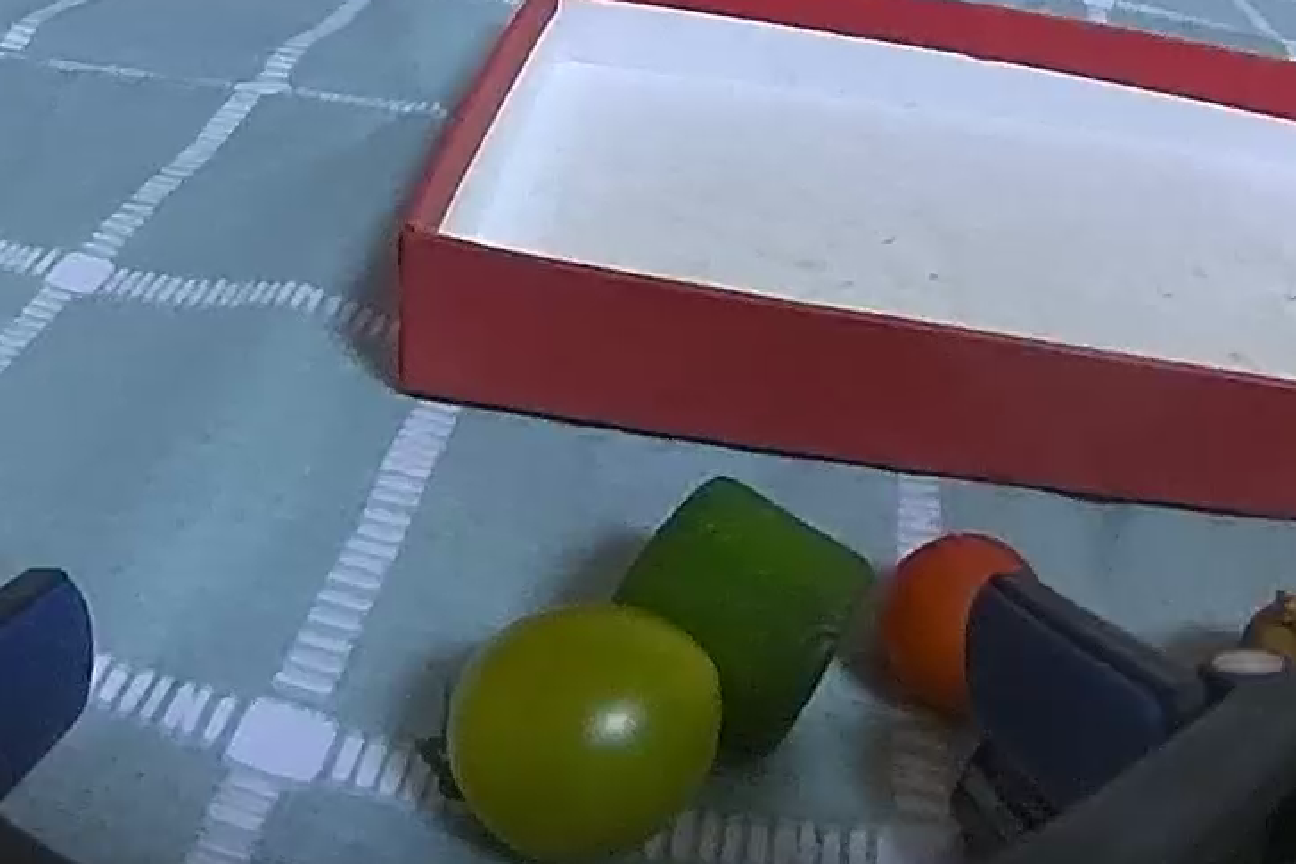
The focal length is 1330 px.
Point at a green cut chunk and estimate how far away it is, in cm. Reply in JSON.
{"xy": [747, 604], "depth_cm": 17.3}
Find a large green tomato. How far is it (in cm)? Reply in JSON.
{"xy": [587, 733], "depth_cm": 15.2}
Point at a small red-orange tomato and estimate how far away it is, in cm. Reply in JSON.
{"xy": [935, 622], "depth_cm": 18.3}
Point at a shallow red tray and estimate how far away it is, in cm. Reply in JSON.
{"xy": [1068, 391], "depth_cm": 22.0}
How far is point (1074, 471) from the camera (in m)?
0.229
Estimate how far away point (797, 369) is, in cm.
22.9
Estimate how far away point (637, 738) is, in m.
0.153
